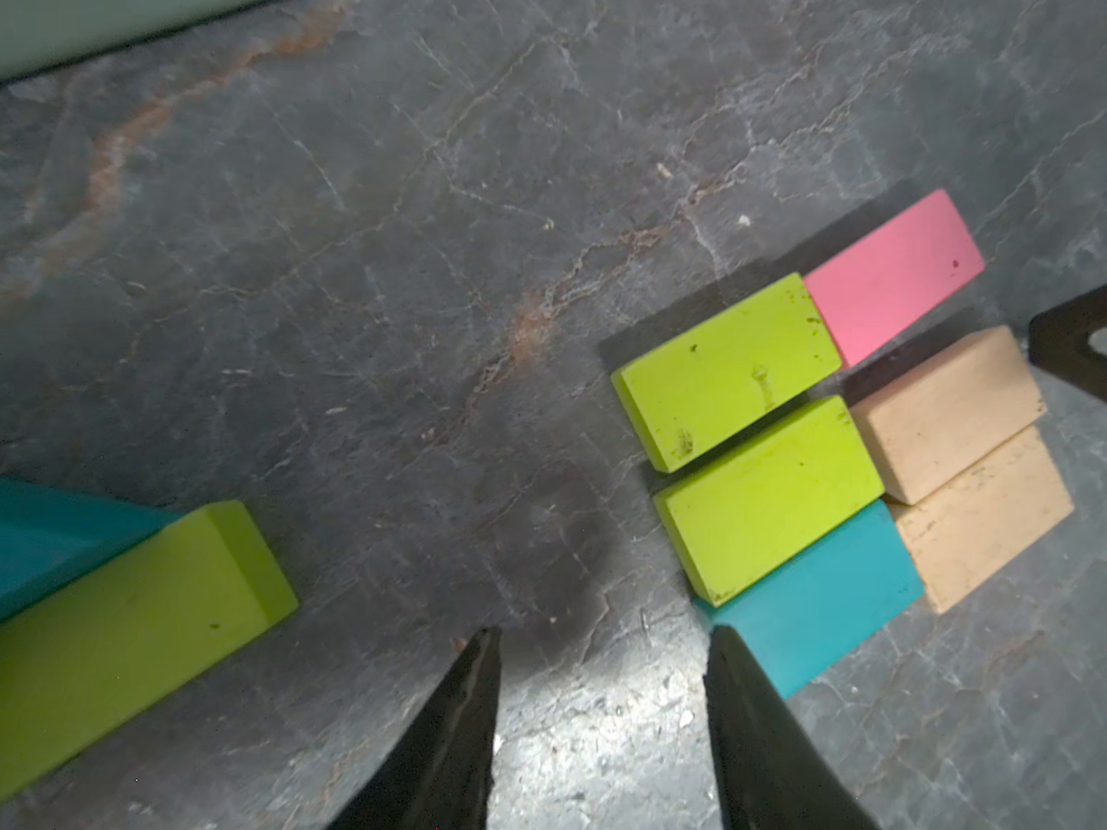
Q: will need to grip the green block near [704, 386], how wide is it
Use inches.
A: ~1.1 in
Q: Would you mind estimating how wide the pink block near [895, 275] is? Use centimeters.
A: ~2.8 cm
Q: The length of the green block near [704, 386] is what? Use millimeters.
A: ~63 mm
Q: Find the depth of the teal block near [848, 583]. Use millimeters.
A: ~131 mm
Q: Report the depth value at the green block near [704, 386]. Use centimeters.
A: ~12.8 cm
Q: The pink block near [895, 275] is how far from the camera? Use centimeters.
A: ~14.3 cm
